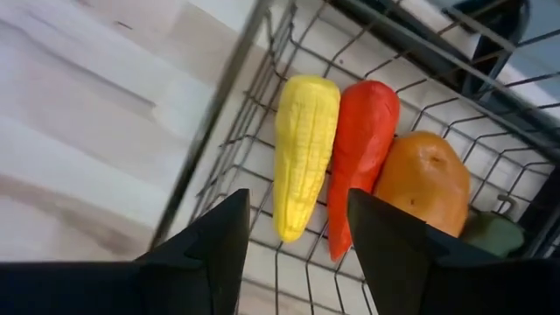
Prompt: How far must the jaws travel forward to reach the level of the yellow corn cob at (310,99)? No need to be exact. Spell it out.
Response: Eighty-six millimetres.

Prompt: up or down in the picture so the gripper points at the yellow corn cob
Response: Up.

